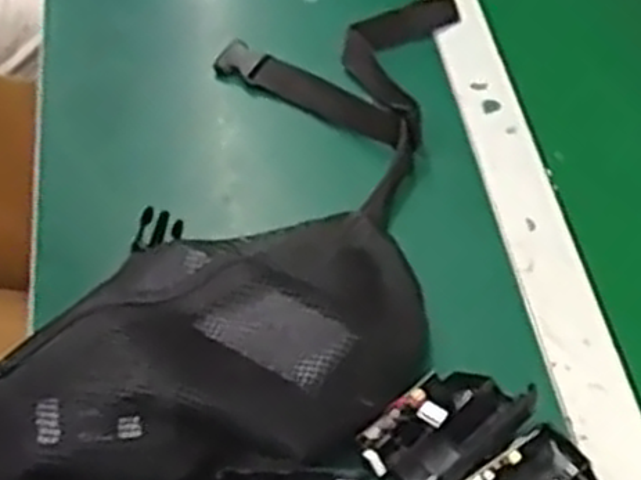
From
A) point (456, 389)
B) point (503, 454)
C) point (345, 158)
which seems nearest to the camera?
point (503, 454)

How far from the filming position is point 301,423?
505 mm

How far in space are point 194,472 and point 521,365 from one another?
199mm

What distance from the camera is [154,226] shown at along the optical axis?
2.079ft

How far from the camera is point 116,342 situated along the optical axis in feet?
1.688

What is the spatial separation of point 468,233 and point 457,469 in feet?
0.660

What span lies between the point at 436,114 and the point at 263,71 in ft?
0.458

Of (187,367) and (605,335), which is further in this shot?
(605,335)

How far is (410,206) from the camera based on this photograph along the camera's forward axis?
66.0 centimetres

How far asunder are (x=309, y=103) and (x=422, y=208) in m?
0.147

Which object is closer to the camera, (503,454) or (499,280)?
(503,454)

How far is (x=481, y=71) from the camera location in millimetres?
751

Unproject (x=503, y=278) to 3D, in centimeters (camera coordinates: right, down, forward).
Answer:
(11.3, 2.4, 62.4)

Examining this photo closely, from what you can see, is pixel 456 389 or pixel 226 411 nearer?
pixel 226 411

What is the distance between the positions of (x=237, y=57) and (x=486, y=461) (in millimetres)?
391

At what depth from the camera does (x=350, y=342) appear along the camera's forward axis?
0.530 meters

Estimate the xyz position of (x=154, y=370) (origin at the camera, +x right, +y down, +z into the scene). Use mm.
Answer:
(-85, 67, 513)

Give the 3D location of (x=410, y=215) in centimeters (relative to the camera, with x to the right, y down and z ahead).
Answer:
(5.8, -1.6, 65.7)

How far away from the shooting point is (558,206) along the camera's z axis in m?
0.669

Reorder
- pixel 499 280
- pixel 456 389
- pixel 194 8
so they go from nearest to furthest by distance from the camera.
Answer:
pixel 456 389, pixel 499 280, pixel 194 8

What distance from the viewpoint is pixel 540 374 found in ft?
1.890

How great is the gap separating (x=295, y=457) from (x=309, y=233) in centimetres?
17.2

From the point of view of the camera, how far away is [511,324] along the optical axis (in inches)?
23.68
